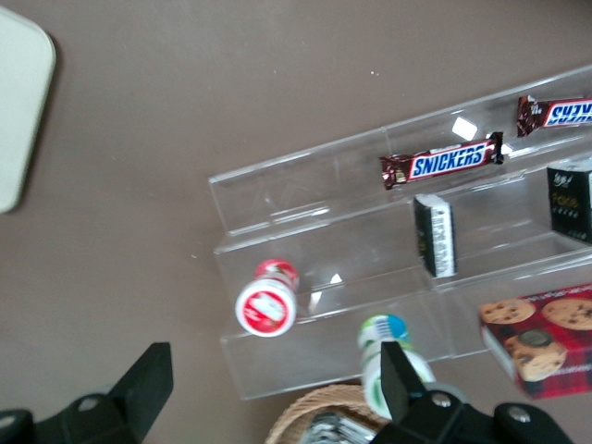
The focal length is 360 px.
[request] Which is more close to camera, the point at column 140, row 200 or the point at column 360, row 310?
1. the point at column 140, row 200
2. the point at column 360, row 310
[reply] 2.
[request] Okay, the point at column 464, row 411 versus the point at column 51, row 215: which one's closer to the camera?
1. the point at column 51, row 215
2. the point at column 464, row 411
[reply] 2.
[request] What's the z-distance of the point at column 265, row 116 from the camera?
1. 101.7 cm
2. 46.6 cm
[reply] 2.
